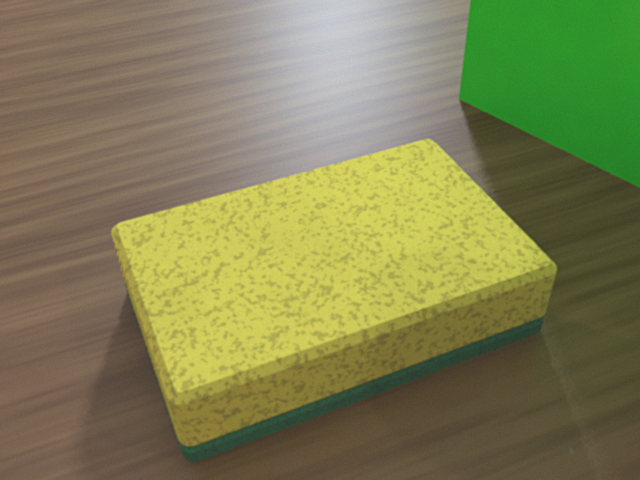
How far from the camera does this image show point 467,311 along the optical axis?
0.19 metres

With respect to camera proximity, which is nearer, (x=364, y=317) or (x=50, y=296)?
(x=364, y=317)

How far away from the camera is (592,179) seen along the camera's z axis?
26.8cm

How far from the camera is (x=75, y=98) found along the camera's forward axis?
1.043 ft

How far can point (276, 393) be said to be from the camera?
180mm

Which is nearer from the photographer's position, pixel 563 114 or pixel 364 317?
pixel 364 317

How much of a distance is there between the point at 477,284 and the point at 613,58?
0.355 feet

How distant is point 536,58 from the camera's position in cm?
27.3

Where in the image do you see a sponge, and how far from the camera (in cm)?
[324, 291], 19.2 cm

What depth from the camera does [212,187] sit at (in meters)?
0.27

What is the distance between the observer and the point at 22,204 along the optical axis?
0.26 metres

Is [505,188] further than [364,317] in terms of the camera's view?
Yes

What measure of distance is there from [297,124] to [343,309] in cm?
13.0

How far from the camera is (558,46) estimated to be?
26.3 cm

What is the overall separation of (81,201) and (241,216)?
0.262ft

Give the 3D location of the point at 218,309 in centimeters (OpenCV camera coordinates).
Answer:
(-2.6, 1.8, 18.8)

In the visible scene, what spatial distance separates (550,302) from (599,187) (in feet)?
0.21

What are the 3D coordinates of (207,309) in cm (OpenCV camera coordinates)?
(-2.8, 1.8, 18.8)
